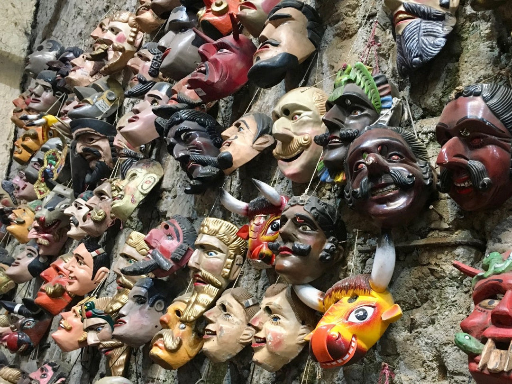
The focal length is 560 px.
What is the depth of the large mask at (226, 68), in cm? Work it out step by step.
Edges: (222, 37), (221, 98)
Physical size ≈ 21.9 cm
Size in pixels = √((222 - 221)² + (98 - 37)²) = 61 px
Distance from the camera = focal length × physical size / size in pixels = 560 × 21.9 / 61 = 201.0 cm
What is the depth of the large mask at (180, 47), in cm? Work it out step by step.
Edges: (184, 5), (173, 80)
Physical size ≈ 30.9 cm
Size in pixels = √((184 - 173)² + (80 - 5)²) = 76 px
Distance from the camera = focal length × physical size / size in pixels = 560 × 30.9 / 76 = 227.7 cm
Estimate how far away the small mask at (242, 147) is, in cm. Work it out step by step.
Edges: (217, 160), (272, 120)
Physical size ≈ 22.7 cm
Size in pixels = √((272 - 217)² + (160 - 120)²) = 68 px
Distance from the camera = focal length × physical size / size in pixels = 560 × 22.7 / 68 = 186.9 cm
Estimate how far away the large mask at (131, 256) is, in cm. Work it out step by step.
Edges: (134, 230), (119, 289)
Physical size ≈ 24.1 cm
Size in pixels = √((134 - 119)² + (289 - 230)²) = 61 px
Distance from the camera = focal length × physical size / size in pixels = 560 × 24.1 / 61 = 221.2 cm
